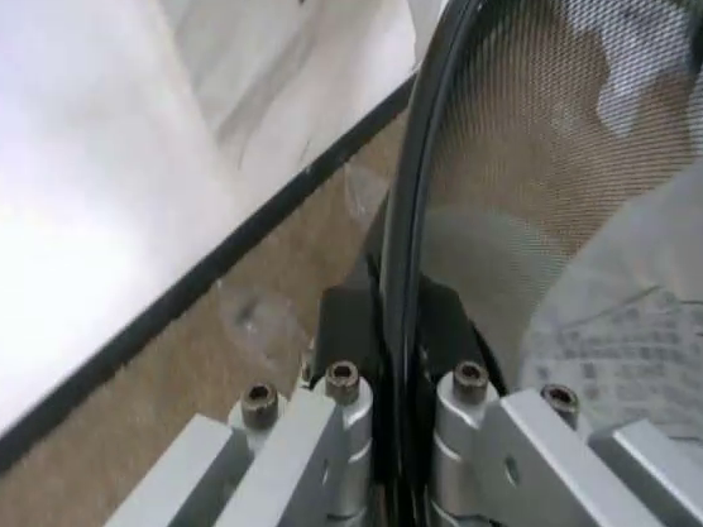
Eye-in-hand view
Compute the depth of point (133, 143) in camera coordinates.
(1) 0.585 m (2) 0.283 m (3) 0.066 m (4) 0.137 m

(2)

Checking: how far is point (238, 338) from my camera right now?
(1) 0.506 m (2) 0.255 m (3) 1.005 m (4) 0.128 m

(1)

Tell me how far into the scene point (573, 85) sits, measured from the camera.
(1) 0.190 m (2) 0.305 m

(1)

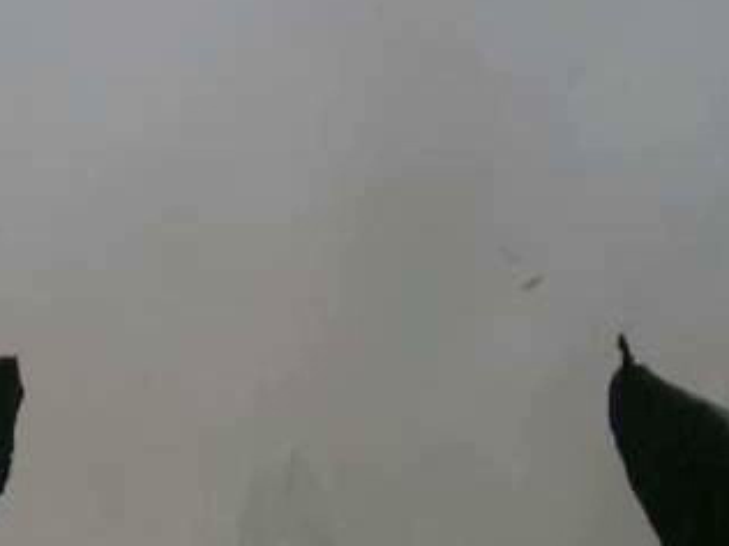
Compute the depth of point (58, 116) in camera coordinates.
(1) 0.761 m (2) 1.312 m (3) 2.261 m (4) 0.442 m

(4)

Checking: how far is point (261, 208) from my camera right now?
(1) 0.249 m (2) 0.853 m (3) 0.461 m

(3)

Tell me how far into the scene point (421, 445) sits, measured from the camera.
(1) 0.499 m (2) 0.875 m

(1)

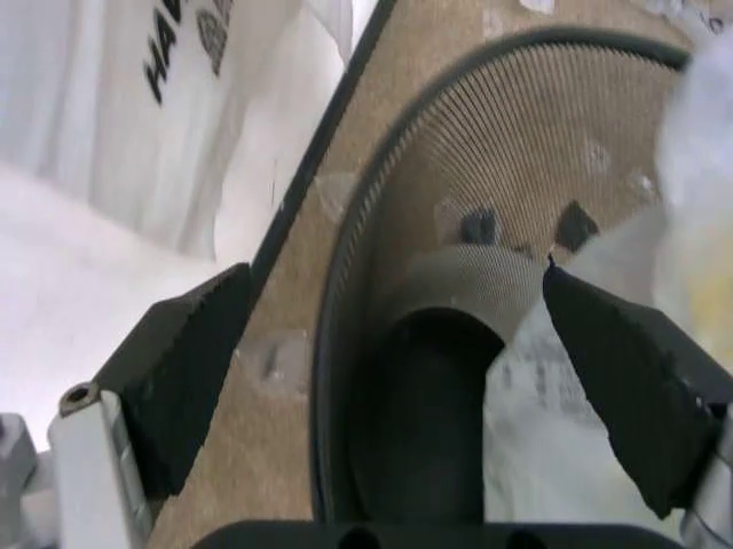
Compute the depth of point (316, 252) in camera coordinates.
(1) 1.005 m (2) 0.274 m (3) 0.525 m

(3)

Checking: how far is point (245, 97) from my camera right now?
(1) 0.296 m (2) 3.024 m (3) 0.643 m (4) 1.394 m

(1)

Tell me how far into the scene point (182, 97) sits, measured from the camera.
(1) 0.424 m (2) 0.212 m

(2)

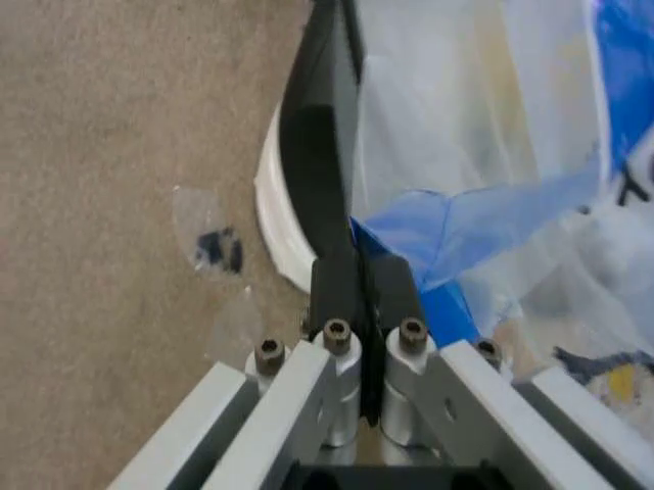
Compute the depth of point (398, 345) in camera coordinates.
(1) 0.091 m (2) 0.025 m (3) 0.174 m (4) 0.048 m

(1)

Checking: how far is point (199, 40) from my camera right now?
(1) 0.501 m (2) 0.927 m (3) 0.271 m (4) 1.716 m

(1)

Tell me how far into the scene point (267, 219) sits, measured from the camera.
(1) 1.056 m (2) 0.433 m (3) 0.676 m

(2)

